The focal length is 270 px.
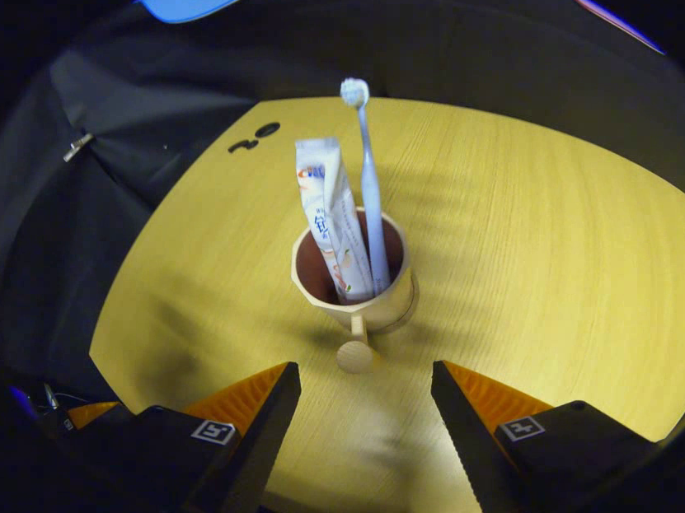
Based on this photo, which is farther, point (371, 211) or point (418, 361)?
point (418, 361)

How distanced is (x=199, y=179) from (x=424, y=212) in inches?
16.99

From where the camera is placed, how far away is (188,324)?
354 mm

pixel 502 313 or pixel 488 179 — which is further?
pixel 488 179

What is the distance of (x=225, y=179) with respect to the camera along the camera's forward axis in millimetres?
442

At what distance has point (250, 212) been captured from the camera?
404 mm

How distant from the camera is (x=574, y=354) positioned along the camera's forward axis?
0.210m

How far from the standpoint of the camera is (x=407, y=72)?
345 mm

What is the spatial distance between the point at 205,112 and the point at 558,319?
85.2 centimetres

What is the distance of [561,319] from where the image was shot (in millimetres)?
236

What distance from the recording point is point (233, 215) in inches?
16.15

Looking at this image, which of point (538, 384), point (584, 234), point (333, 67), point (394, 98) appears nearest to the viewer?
point (538, 384)

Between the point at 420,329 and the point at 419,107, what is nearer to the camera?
the point at 420,329

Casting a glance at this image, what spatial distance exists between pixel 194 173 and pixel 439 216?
48.0 centimetres

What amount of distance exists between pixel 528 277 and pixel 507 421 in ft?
0.886

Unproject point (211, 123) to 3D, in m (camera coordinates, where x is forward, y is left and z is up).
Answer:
(0.552, 0.353, 0.395)

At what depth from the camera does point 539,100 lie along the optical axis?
10.58 inches

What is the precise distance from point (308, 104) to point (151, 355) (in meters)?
0.634

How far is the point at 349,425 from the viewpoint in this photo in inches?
9.99

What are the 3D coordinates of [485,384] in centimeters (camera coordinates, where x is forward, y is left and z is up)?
(10.3, -7.0, -7.3)

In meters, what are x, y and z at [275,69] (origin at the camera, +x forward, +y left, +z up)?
(0.411, 0.151, 0.444)

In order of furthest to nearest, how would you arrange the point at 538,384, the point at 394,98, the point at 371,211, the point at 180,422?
the point at 394,98, the point at 538,384, the point at 371,211, the point at 180,422

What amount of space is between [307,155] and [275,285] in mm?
224
